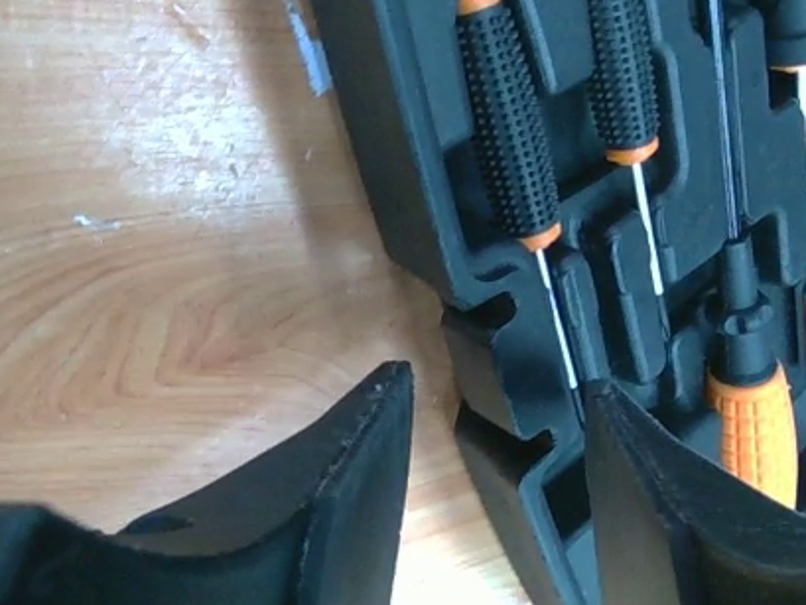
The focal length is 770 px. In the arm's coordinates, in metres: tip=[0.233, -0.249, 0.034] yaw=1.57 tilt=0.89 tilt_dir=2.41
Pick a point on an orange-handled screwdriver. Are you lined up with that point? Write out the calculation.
Orange-handled screwdriver: pixel (511, 138)
Where the gripper would land if it went straight down: (495, 390)
Error right in the picture ~ 0.002 m
Error up in the picture ~ 0.048 m
Picture right, in the arm's axes = (cos(yaw), sin(yaw)) = (cos(1.57), sin(1.57)) = (0.001, 1.000)
Picture up, in the arm's axes = (-sin(yaw), cos(yaw)) = (-1.000, 0.001)
Move = error right * picture right + error up * picture up = 0.002 * (0.001, 1.000) + 0.048 * (-1.000, 0.001) = (-0.048, 0.002) m
Goal = tip + move = (0.233, -0.249) + (-0.048, 0.002) = (0.185, -0.247) m
Length of the move = sqrt((-0.048)**2 + 0.002**2) = 0.048 m
Lined up (within 0.02 m)? 0.048 >= 0.02, so no
